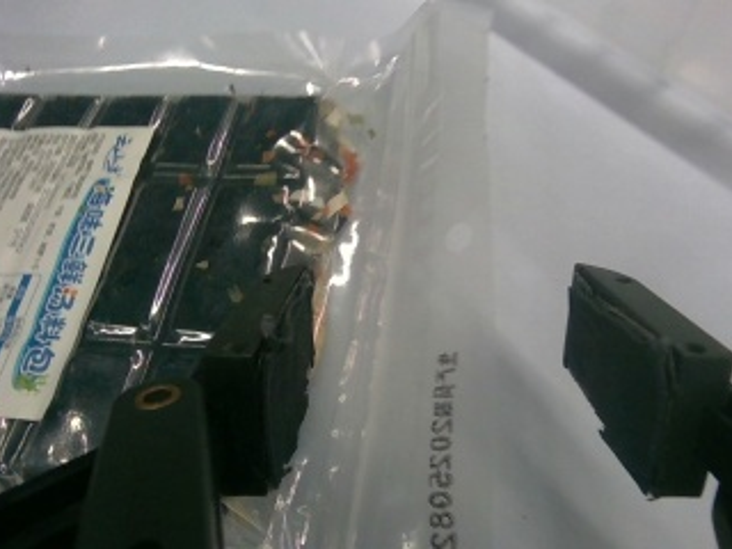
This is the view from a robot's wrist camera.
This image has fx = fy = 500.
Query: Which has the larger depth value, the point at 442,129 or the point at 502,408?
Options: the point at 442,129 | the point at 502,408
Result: the point at 442,129
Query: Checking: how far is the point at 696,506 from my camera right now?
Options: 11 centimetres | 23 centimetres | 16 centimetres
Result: 11 centimetres
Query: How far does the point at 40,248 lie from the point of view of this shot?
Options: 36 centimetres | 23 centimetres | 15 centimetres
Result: 15 centimetres
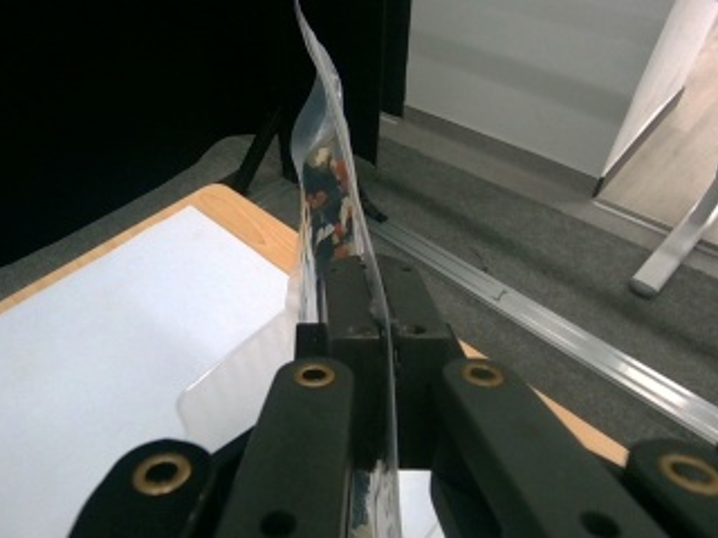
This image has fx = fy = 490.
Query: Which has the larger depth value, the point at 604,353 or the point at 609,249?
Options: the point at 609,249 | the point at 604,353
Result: the point at 609,249
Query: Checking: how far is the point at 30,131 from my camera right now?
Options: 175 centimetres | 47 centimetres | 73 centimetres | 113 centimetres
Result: 113 centimetres
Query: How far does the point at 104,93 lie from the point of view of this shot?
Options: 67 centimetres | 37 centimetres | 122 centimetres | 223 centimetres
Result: 122 centimetres
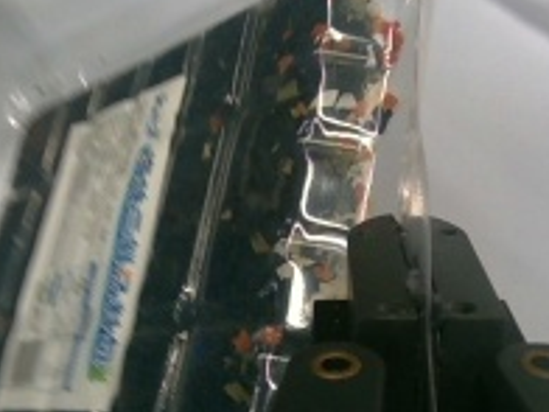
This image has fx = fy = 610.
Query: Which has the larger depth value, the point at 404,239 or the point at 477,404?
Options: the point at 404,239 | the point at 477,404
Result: the point at 404,239
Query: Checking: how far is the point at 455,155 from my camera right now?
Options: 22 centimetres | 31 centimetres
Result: 22 centimetres
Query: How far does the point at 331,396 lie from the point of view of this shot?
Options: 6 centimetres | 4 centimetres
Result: 6 centimetres
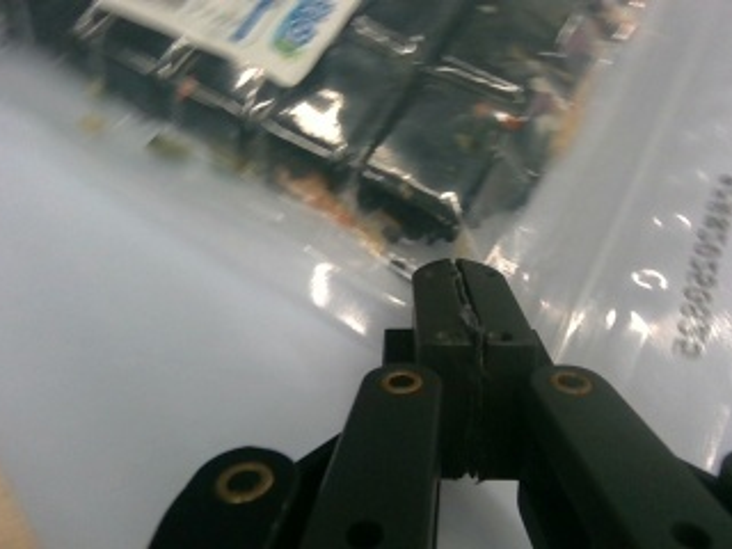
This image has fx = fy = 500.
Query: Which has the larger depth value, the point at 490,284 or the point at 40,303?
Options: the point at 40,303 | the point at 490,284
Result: the point at 40,303
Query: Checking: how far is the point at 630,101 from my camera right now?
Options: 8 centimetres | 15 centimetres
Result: 15 centimetres
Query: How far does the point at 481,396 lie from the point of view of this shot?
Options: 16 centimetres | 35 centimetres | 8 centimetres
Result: 8 centimetres
